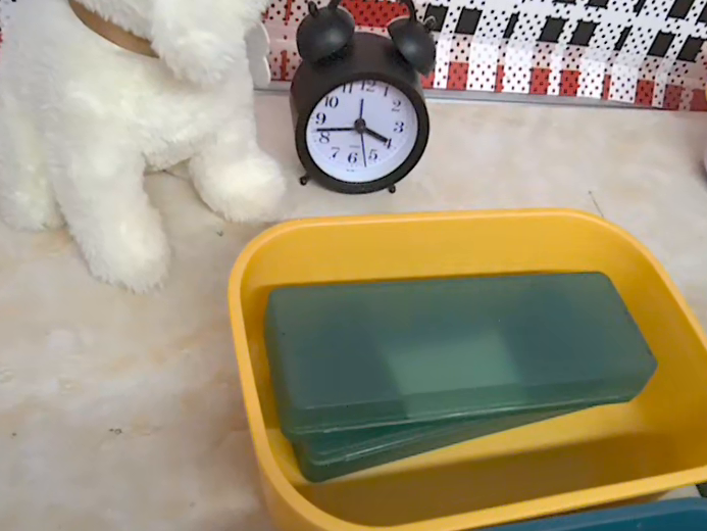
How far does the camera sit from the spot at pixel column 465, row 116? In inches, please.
Around 22.3 in.
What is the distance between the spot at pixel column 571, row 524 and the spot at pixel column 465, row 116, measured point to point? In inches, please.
Around 14.2 in.
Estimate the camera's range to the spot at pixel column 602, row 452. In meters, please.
Around 0.374 m.
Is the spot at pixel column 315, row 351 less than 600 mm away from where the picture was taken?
Yes.
